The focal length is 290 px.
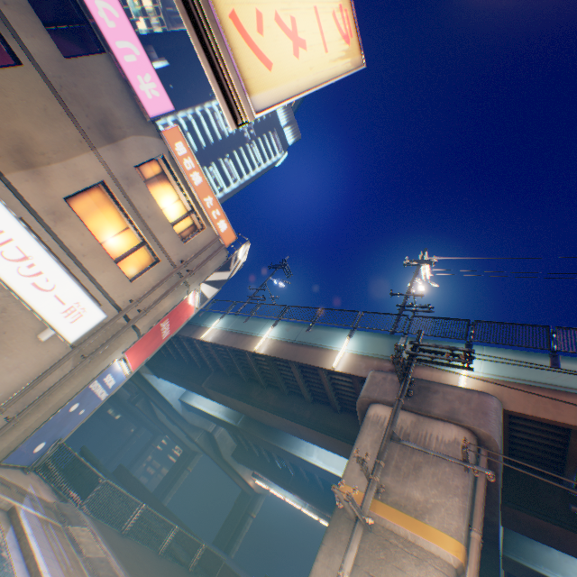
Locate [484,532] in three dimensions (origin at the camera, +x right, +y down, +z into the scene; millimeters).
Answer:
(6983, 8684, 10273)

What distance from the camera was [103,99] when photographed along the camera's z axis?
10906 millimetres

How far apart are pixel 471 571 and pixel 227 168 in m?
54.0

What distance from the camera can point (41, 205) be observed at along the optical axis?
31.5 feet

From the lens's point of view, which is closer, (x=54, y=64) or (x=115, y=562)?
(x=115, y=562)

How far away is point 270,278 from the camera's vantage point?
79.9 ft

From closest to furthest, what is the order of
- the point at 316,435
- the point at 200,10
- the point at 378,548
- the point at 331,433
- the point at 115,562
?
the point at 200,10, the point at 378,548, the point at 115,562, the point at 331,433, the point at 316,435

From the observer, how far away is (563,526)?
358 inches

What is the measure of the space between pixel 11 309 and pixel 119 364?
14.5 ft

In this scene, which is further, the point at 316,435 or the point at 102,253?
the point at 316,435

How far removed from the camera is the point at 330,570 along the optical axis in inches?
284

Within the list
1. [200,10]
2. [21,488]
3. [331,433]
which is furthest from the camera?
[331,433]

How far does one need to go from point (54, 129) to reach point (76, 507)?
13245mm

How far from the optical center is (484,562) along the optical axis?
39.8ft

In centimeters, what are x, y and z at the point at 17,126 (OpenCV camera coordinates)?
(-853, -510, 909)

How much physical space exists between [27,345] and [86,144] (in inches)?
287

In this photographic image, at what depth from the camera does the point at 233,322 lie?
19.6m

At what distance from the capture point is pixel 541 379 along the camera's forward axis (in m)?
9.48

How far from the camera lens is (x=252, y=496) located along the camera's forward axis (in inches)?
1563

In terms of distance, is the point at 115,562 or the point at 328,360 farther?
the point at 328,360

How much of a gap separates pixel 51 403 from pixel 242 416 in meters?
16.4

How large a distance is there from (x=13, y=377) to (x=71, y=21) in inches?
507

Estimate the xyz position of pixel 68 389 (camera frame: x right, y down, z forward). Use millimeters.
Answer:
(-7856, 3615, 10281)
